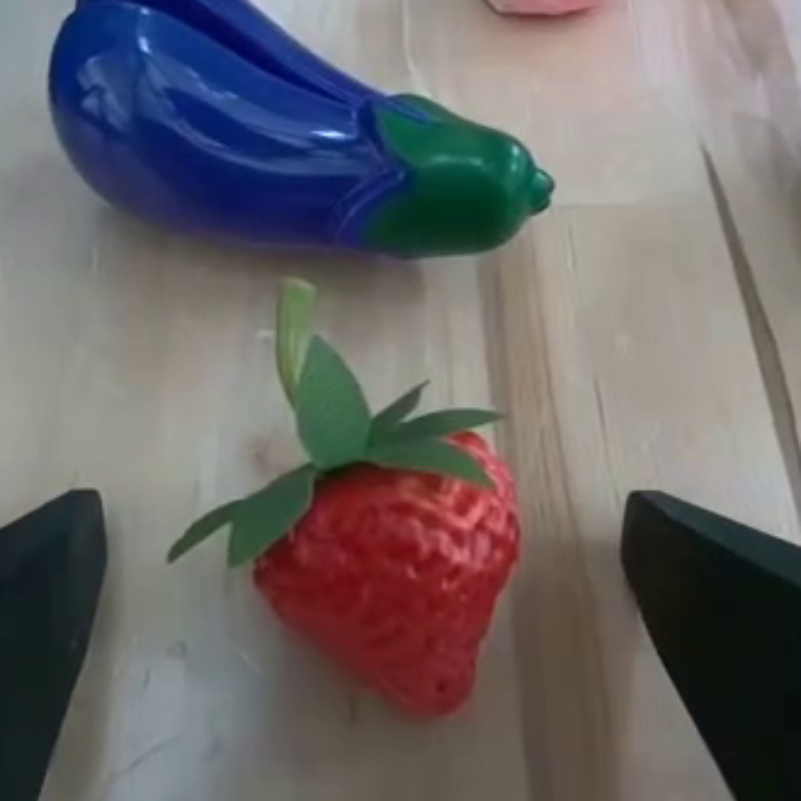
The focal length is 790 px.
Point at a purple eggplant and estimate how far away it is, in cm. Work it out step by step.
Position in the image: (268, 139)
Endpoints: (59, 33), (466, 254)
Apparent span = √((466 - 59)² + (254 - 33)²) = 463 px
True span ≈ 6.5 cm
Distance = focal length × true span / apparent span = 790 × 6.5 / 463 = 11.1 cm
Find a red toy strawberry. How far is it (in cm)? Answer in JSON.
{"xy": [389, 552], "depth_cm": 8.5}
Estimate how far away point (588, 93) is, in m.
0.148
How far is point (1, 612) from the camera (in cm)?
7.5
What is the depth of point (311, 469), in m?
0.090
